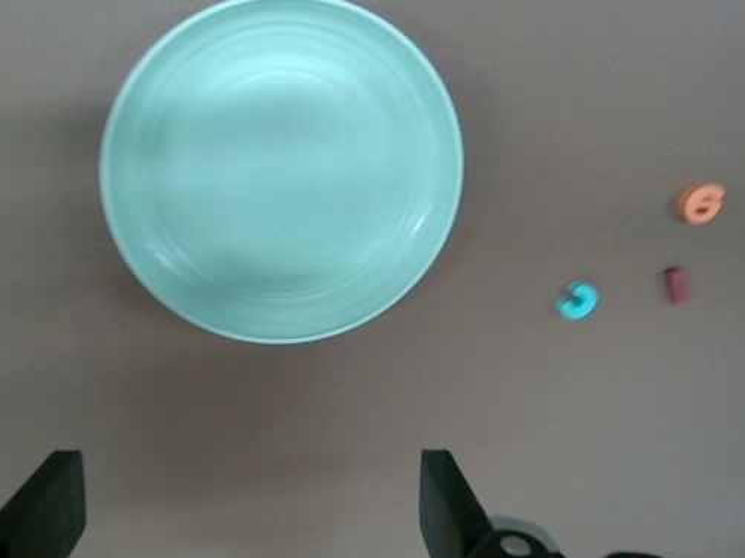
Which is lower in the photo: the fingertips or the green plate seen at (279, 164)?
The fingertips.
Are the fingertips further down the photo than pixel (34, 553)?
No.
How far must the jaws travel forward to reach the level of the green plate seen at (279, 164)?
Approx. 17.9 centimeters.
